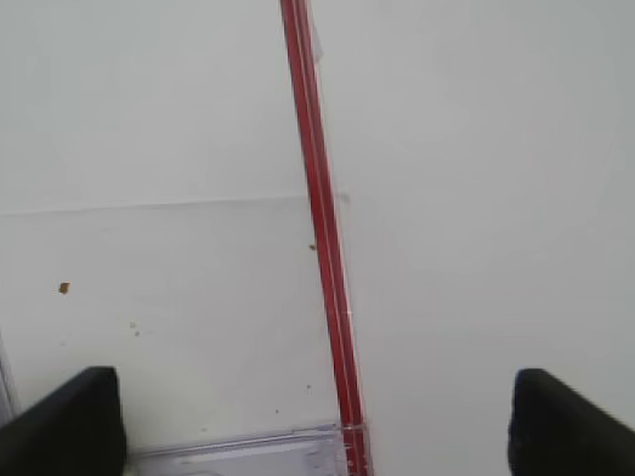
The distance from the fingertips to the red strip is 15.5 cm.
